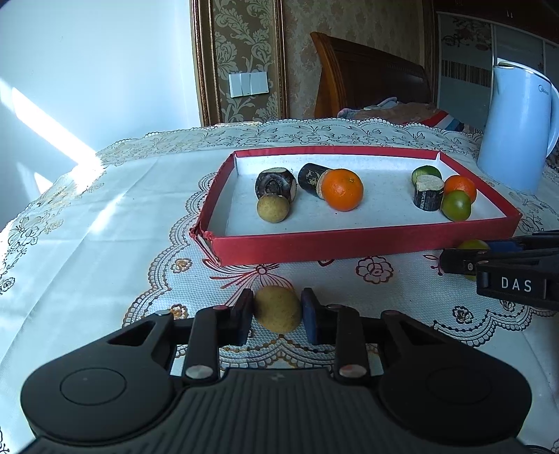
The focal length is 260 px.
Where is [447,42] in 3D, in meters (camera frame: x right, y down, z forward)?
(2.246, -2.488, 2.174)

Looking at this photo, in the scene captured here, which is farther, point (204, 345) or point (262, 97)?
point (262, 97)

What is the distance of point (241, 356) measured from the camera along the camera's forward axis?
0.140m

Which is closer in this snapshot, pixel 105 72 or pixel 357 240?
pixel 357 240

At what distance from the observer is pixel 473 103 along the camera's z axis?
2364 mm

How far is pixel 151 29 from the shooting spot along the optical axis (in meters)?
0.572

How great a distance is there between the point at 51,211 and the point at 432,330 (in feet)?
1.599

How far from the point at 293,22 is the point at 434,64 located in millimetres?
2421

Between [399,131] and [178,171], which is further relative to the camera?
[399,131]

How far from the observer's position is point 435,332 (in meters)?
0.074

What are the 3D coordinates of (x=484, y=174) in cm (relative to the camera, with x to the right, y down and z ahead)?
(38.8, -10.8, 36.4)

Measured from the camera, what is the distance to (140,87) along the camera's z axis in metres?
0.663

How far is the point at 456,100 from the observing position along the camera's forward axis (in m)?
2.521

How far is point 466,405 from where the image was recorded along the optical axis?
0.124 ft

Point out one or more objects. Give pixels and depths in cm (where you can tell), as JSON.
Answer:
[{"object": "green fruit", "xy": [455, 205], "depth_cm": 22.3}, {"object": "round tan fruit", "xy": [277, 309], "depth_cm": 13.6}, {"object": "pale blue kettle", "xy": [517, 129]}, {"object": "red tray", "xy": [349, 241], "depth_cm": 18.7}, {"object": "lace tablecloth", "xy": [105, 217]}, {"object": "orange", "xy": [341, 189], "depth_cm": 24.2}]

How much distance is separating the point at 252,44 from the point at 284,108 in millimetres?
324

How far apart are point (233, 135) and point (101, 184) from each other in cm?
29.0

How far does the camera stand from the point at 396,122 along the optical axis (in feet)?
3.437
